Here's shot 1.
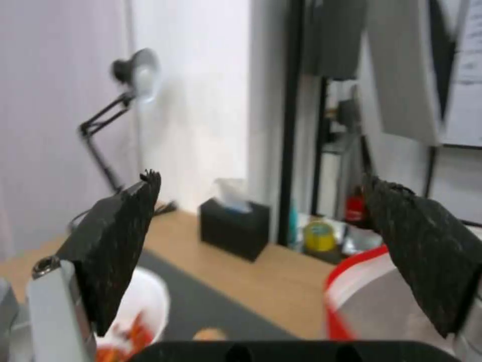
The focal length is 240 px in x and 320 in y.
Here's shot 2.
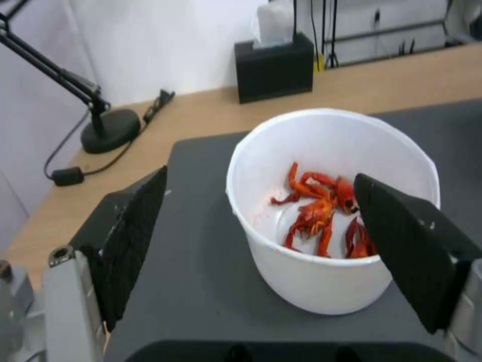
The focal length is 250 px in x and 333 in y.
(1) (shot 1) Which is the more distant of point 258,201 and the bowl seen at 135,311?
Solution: I think point 258,201.
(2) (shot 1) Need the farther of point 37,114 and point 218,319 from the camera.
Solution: Farther: point 37,114
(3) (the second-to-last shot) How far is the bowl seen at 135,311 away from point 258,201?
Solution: 52.3 cm
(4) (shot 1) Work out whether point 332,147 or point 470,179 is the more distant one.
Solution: It's point 470,179.
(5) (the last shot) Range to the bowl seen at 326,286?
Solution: Its depth is about 23.5 cm.
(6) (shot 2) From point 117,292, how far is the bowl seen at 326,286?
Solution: It comes to 20.1 cm.
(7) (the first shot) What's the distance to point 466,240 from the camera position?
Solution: The camera is 7.5 cm from point 466,240.
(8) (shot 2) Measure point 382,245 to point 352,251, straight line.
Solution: Around 22.1 cm, point to point.
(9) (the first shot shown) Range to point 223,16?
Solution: 74.1 cm from the camera.
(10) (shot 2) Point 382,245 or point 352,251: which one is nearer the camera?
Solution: I'd say point 382,245.
